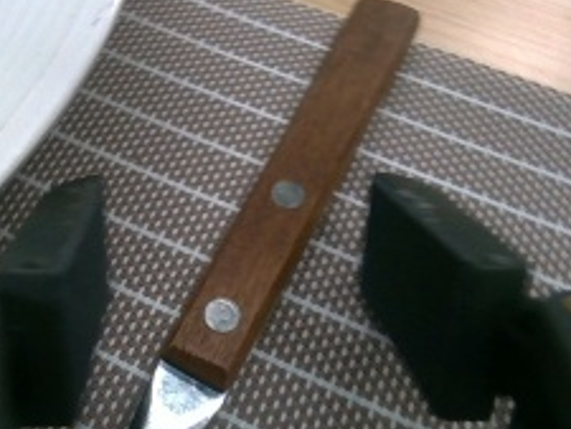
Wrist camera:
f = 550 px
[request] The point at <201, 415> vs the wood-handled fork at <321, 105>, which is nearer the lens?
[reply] The point at <201, 415>
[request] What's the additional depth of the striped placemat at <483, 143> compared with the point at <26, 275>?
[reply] 6.9 cm
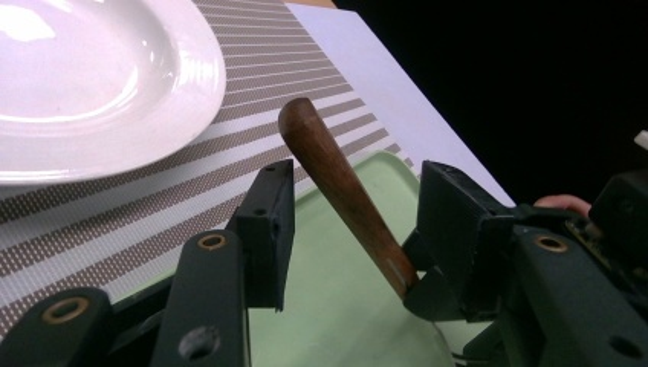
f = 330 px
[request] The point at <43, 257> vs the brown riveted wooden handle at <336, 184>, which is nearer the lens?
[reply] The brown riveted wooden handle at <336, 184>
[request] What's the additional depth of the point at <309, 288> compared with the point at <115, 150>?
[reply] 5.7 cm
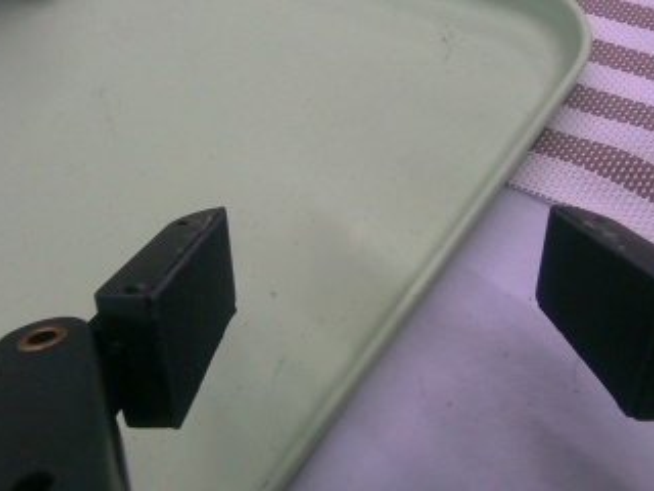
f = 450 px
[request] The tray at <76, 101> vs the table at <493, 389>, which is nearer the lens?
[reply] The table
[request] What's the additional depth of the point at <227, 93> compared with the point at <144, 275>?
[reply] 10.8 cm
